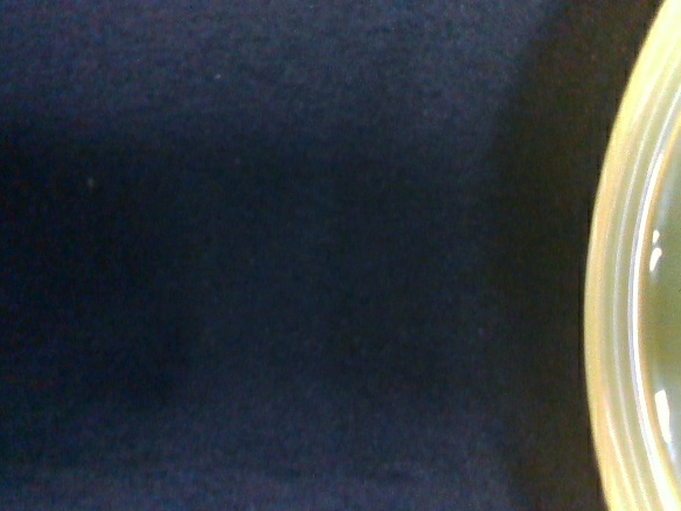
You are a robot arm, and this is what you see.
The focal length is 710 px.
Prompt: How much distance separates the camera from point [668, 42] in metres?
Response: The depth is 0.118m.

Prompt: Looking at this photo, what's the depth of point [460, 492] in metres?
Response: Close to 0.119m.

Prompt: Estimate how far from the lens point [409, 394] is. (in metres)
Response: About 0.119m from the camera.

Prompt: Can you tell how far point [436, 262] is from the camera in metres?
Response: Its depth is about 0.119m.

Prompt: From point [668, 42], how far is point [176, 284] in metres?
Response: About 0.091m apart.

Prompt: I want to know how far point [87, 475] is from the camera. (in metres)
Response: It's 0.121m away.

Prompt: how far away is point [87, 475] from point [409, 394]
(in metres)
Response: ~0.056m

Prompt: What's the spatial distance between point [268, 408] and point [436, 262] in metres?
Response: 0.038m

